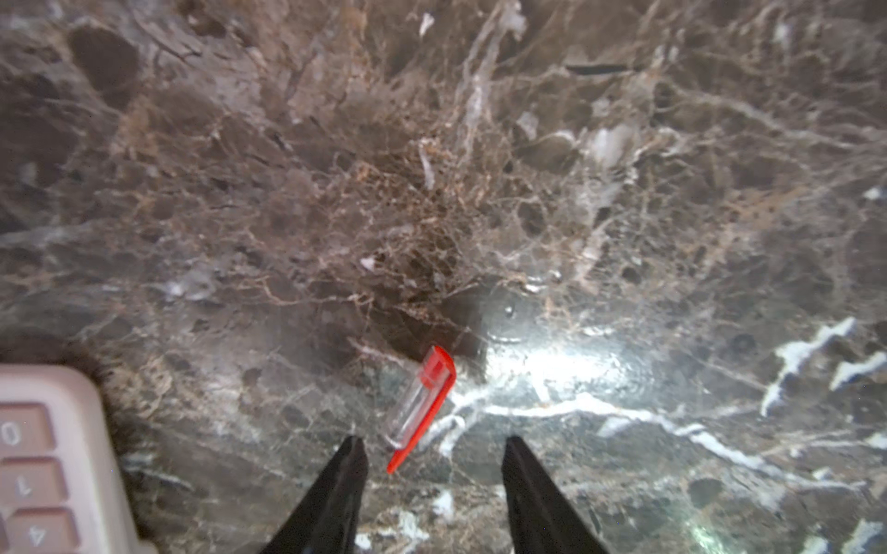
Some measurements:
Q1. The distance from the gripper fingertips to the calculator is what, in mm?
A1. 110

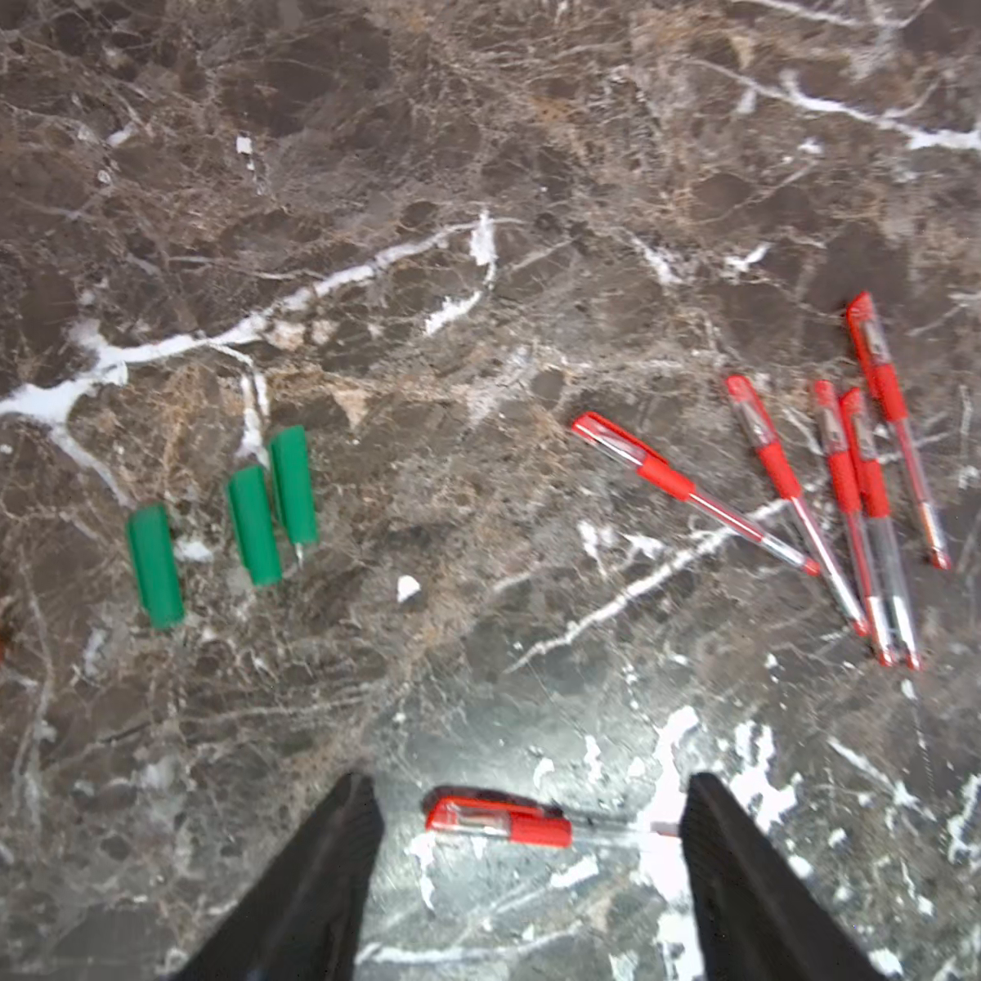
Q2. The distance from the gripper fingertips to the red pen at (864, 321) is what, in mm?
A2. 294

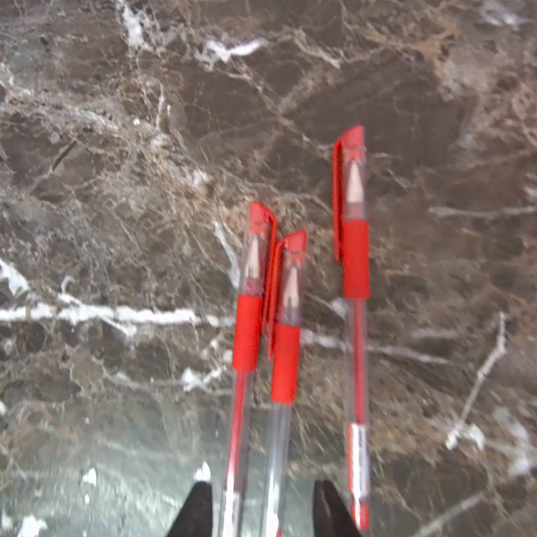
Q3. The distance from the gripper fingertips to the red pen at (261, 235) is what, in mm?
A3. 84

